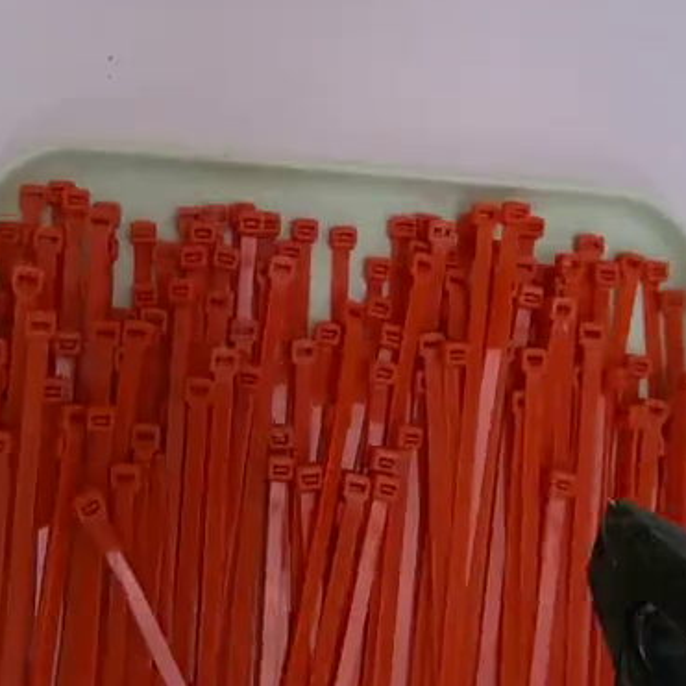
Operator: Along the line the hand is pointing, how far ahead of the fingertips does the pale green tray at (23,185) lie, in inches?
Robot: 6.6
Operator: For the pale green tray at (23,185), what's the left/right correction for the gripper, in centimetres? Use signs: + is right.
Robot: -7.5
